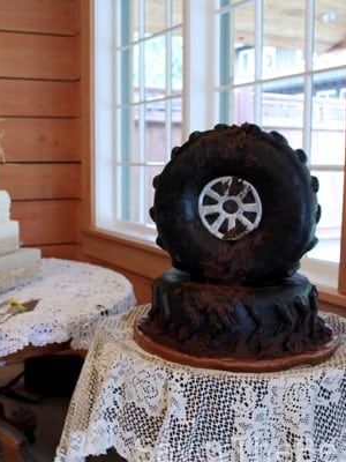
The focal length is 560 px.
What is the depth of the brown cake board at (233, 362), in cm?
101.5
